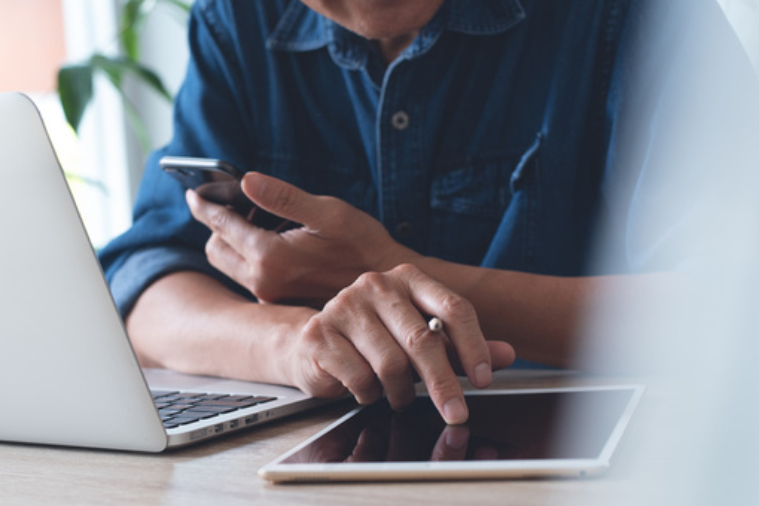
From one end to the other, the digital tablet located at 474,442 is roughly 0.222 m.
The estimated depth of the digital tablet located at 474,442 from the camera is 0.817 m.
